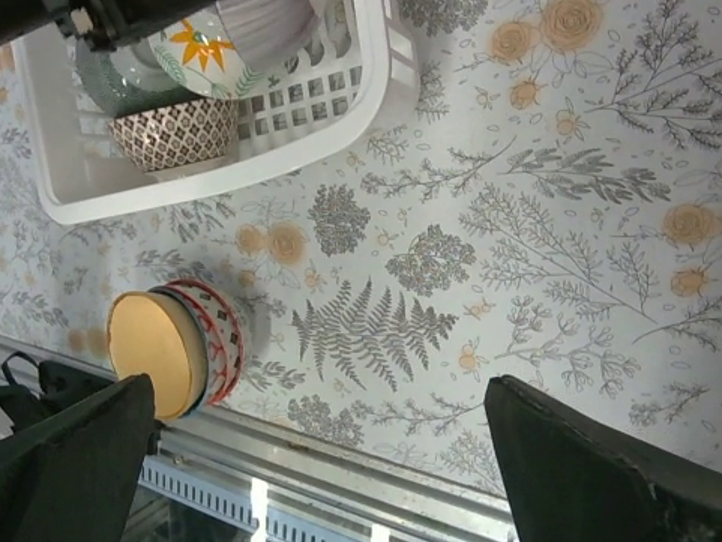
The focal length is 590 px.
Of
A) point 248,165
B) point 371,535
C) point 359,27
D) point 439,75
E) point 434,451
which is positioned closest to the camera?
point 359,27

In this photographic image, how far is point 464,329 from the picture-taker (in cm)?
48.5

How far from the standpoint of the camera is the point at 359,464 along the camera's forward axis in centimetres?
54.5

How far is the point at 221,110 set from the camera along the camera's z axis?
462 millimetres

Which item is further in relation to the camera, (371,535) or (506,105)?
(371,535)

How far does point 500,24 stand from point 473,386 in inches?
11.03

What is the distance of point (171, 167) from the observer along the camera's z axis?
463 millimetres

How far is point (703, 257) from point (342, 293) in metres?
0.275

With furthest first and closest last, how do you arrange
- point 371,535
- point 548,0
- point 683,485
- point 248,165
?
1. point 371,535
2. point 548,0
3. point 248,165
4. point 683,485

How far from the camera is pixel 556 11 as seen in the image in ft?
1.394

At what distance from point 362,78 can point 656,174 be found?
0.219 m

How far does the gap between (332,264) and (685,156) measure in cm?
28.0

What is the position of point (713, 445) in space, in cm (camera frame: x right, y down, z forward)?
(24.6, 12.2, 42.2)

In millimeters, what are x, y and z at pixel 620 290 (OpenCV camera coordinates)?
(185, 14, 433)

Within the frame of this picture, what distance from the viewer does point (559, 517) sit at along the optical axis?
9.6cm

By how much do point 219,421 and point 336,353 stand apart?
168 millimetres

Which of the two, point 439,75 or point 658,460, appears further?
point 439,75

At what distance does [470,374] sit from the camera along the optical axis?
0.488 m

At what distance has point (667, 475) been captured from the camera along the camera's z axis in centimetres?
7.9

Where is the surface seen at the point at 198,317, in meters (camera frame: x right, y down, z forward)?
(-0.136, 0.039, 0.482)

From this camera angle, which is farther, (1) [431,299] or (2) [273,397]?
(2) [273,397]

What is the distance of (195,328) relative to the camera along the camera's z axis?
479 millimetres

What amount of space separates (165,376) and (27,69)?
271 mm
